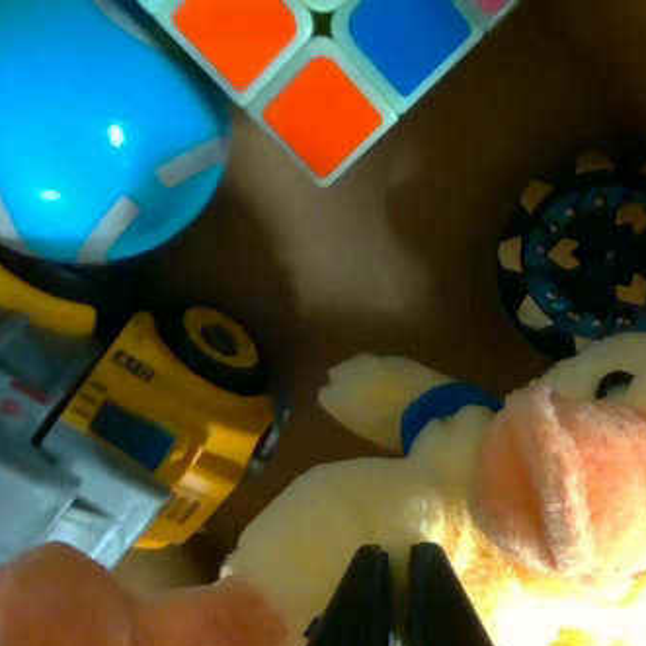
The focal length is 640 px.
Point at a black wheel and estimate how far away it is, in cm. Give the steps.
Pixel: (211, 342)
Edge pixels: (162, 311), (267, 381)
Size in the image = sqrt((267 - 162)^2 + (381 - 311)^2) = 126 px
Real size: about 3.2 cm
Depth = focal length * real size / size in the image = 640 * 3.2 / 126 = 16.3 cm
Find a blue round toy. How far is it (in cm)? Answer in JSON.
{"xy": [63, 129], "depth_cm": 10.6}
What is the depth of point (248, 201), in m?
0.17
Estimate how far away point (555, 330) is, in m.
0.15
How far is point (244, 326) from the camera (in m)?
0.18
